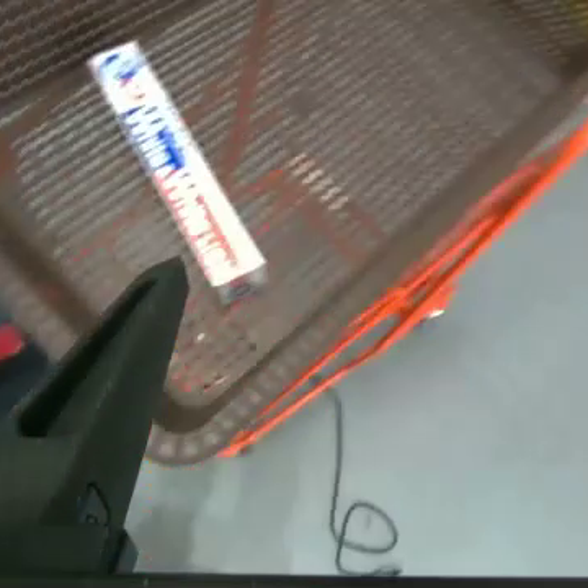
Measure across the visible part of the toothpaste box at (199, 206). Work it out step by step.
Real size ≈ 21.3 cm
Edge pixels: (108, 51), (249, 292)
Apparent size = sqrt((249 - 108)^2 + (292 - 51)^2) = 279 px
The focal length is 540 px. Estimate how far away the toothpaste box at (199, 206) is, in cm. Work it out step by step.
Depth = focal length * real size / apparent size = 540 * 21.3 / 279 = 41.2 cm
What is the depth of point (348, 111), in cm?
49.0
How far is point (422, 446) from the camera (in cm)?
111.4
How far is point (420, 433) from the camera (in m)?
1.122
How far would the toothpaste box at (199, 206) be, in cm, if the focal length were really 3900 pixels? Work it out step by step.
Depth = focal length * real size / apparent size = 3900 * 21.3 / 279 = 297.7 cm
